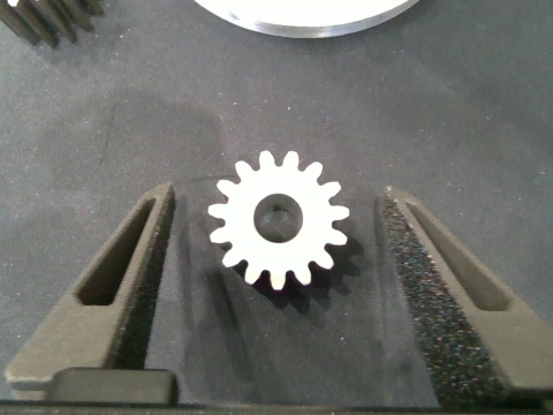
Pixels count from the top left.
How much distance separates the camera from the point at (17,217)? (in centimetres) 13.0 cm
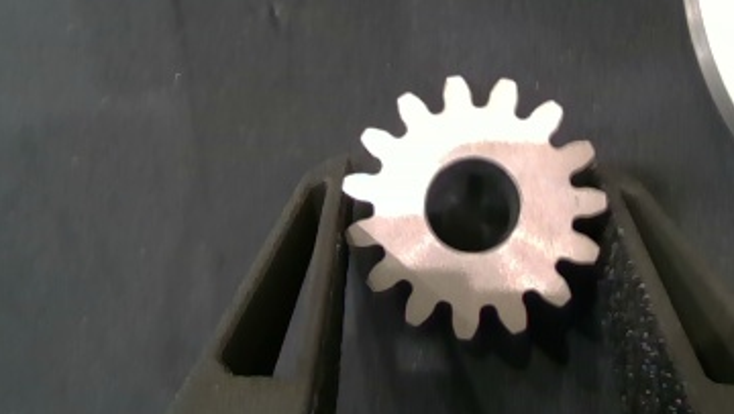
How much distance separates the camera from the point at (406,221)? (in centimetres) 11.2 cm
